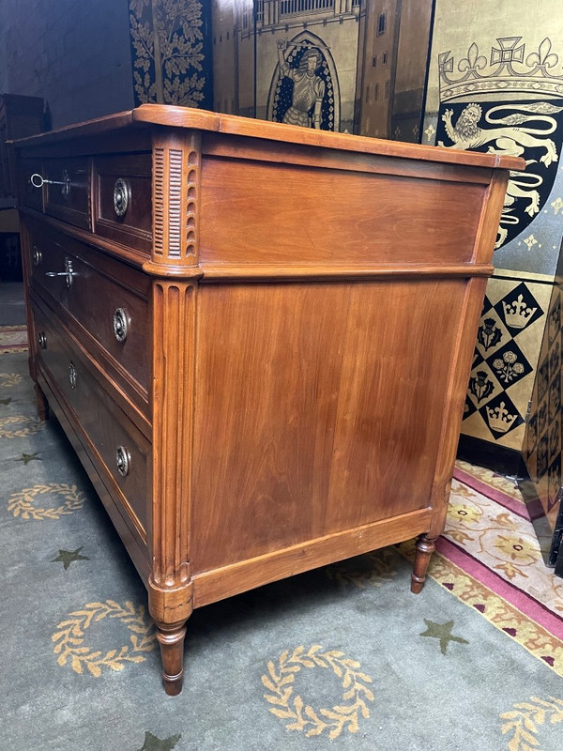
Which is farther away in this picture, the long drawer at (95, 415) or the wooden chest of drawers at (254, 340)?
The long drawer is deeper.
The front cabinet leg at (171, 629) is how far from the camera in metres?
Somewhere near 1.46 m.
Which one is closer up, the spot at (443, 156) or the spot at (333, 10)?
The spot at (443, 156) is the nearer one.
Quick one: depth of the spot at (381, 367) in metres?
1.56 m.
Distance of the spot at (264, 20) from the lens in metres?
Roughly 2.65 m from the viewpoint.
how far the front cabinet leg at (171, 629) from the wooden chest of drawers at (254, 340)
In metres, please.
Roughly 0.52 m in a straight line.
